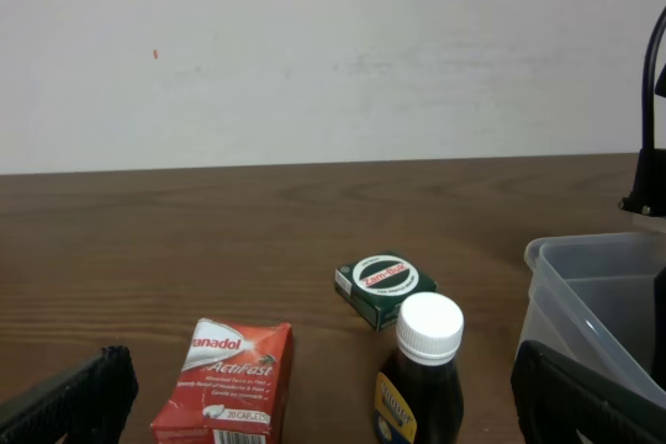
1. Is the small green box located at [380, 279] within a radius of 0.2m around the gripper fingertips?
Nope
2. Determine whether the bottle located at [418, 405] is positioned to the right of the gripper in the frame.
Yep
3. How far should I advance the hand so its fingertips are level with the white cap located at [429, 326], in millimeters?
Close to 72mm.
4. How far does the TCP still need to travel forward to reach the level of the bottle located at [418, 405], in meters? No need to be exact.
Something like 0.07m.
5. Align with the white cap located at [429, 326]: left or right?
Right, I think.
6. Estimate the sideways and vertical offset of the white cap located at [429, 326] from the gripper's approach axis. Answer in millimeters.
Move the gripper 53mm to the right and 50mm down.
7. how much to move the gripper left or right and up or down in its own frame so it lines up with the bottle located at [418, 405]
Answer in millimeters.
Aligning the claw with the bottle located at [418, 405] in the end effector's frame takes 53mm to the right and 96mm down.
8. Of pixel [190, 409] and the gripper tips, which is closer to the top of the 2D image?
The gripper tips are closer to the top edge than pixel [190, 409].
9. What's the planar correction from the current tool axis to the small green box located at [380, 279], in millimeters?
You'd move 57mm to the right and 122mm down.
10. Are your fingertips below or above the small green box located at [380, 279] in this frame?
The fingertips appear below the small green box located at [380, 279] in the frame.
